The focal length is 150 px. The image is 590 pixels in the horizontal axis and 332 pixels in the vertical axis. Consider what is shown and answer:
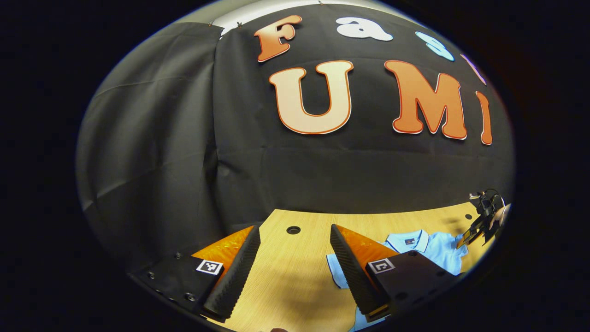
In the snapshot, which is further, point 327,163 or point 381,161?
point 327,163

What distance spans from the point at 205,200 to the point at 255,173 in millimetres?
266

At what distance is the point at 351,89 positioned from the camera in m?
0.410

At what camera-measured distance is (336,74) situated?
1.332ft

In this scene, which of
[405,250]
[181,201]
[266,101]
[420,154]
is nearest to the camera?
[405,250]

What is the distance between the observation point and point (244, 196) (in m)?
0.662

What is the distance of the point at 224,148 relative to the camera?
1.932 ft

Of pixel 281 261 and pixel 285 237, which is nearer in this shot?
pixel 281 261

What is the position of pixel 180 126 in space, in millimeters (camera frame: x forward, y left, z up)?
(432, 453, 194)

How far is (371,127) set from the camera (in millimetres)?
432

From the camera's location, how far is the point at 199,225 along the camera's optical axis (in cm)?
49.6

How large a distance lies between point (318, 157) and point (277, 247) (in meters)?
0.405

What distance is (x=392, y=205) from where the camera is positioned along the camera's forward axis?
49.0cm

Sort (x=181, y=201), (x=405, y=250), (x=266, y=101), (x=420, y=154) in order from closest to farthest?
1. (x=405, y=250)
2. (x=420, y=154)
3. (x=181, y=201)
4. (x=266, y=101)

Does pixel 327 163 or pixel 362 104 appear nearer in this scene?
pixel 362 104

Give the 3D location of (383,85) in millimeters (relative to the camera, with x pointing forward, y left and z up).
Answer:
(355, -300, 326)

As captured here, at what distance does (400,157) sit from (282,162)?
1.520 ft

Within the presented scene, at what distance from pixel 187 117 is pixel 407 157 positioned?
849 mm

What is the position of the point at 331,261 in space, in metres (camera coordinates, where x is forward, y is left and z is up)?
(0.350, -0.108, -0.311)

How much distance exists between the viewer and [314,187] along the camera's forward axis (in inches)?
23.76

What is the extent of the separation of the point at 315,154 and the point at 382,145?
250 mm

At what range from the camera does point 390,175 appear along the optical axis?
455 mm

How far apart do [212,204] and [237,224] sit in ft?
0.630
